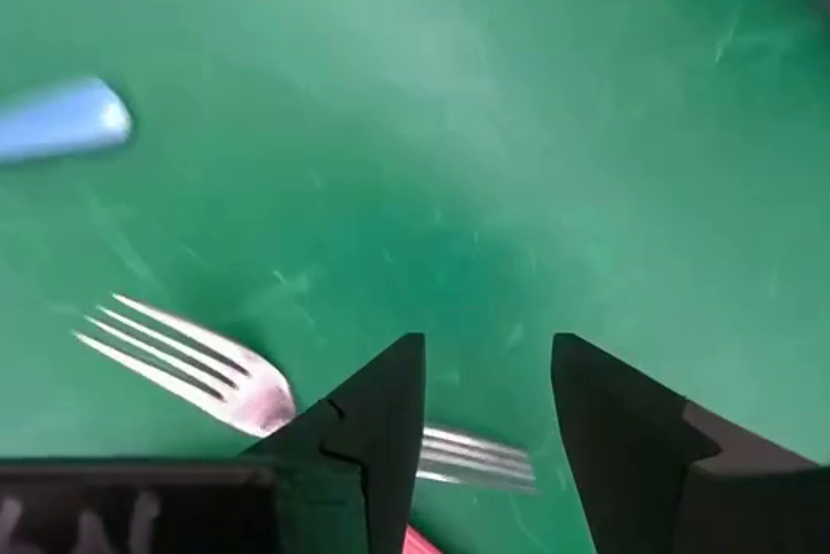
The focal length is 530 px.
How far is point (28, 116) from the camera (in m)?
0.161
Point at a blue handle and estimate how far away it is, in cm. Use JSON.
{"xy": [24, 129], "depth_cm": 16.1}
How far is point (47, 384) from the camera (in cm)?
17.6
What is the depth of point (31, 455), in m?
0.180
